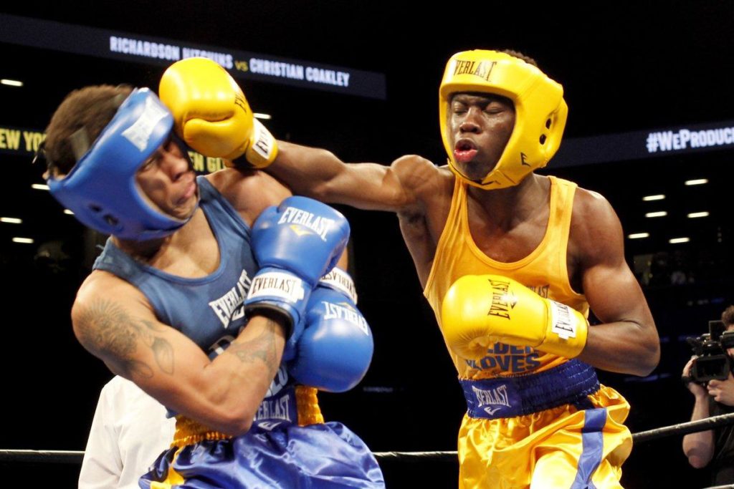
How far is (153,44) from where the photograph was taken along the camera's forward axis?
26.6ft

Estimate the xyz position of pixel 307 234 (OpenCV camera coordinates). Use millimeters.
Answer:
(-107, -18, 1664)

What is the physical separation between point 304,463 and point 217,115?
2.17ft

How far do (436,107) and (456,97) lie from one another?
8.40 m

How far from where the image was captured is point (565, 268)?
2371 millimetres

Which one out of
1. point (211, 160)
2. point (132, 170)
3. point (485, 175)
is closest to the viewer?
point (132, 170)

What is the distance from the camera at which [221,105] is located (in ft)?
5.69

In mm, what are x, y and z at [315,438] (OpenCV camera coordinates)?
(-94, 352, 1669)

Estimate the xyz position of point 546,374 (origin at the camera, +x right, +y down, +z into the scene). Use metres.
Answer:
(0.46, 0.34, 2.39)

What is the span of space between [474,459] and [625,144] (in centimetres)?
886

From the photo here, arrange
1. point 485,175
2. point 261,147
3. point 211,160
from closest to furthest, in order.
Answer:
point 261,147
point 485,175
point 211,160

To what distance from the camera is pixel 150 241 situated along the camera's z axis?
166 cm

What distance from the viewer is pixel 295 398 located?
5.61ft

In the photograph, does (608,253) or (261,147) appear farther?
(608,253)

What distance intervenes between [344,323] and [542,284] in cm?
89

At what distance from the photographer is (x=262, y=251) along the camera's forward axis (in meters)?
1.67

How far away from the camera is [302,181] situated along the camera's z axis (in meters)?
2.16

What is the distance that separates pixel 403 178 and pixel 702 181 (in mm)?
9202

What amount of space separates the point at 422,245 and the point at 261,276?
98 cm

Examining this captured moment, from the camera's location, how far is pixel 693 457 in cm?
363

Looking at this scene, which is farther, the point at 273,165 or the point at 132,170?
the point at 273,165

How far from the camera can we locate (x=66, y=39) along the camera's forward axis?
7809 mm
